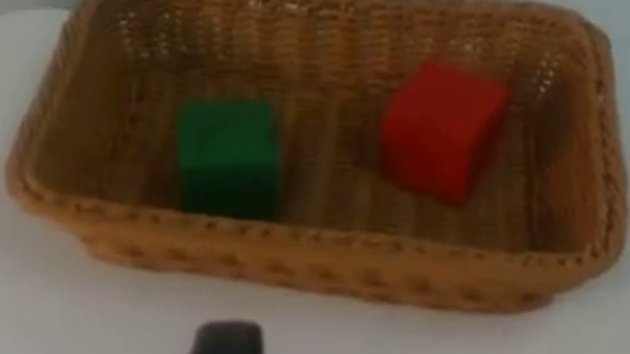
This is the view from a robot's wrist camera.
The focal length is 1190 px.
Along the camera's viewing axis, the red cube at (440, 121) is 59.9 cm out.
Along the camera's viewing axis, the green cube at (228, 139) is 59.0 cm out.
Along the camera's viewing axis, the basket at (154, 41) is 69.9 cm out.
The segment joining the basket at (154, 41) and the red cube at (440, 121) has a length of 18.7 cm.
